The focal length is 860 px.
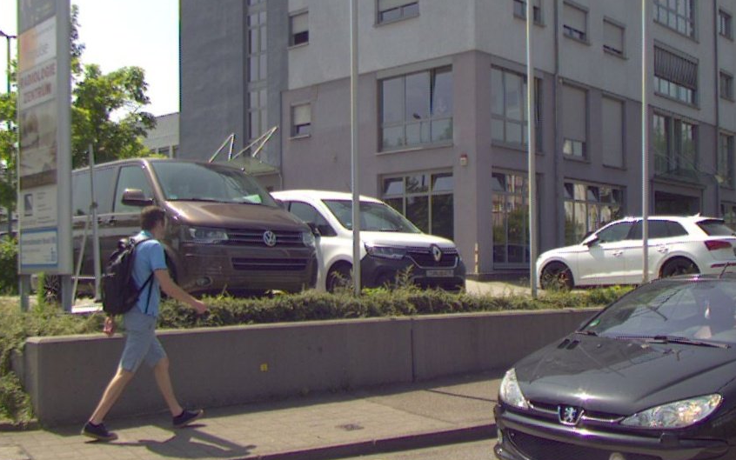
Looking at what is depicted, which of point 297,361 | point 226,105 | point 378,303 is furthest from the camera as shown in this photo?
point 226,105

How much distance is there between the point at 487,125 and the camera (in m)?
26.9

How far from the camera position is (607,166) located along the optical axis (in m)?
32.7

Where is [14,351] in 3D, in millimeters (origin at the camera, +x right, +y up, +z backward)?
(-2898, -960, -7010)

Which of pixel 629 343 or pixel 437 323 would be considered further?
pixel 437 323

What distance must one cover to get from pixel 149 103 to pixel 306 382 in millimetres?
14560

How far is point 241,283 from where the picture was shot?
9.18m

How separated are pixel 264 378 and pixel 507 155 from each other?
67.9 feet

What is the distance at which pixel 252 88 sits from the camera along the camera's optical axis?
33.7 meters

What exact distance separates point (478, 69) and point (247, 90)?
11002 millimetres

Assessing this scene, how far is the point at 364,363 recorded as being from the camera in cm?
888

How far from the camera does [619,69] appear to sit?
33512mm

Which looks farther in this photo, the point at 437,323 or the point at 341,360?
the point at 437,323

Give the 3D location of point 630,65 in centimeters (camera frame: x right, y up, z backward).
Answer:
(1032, 620, -3424)

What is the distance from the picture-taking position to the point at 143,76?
70.7 feet

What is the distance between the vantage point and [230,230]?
9.30 metres

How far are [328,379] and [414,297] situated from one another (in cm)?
187

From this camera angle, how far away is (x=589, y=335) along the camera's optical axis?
19.0 ft

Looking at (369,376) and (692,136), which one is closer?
(369,376)

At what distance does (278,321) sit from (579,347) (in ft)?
12.4

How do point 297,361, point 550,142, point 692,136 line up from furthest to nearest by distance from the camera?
point 692,136 → point 550,142 → point 297,361

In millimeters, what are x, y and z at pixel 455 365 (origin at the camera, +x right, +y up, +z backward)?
(991, -1477, -9776)

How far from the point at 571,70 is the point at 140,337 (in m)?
26.6
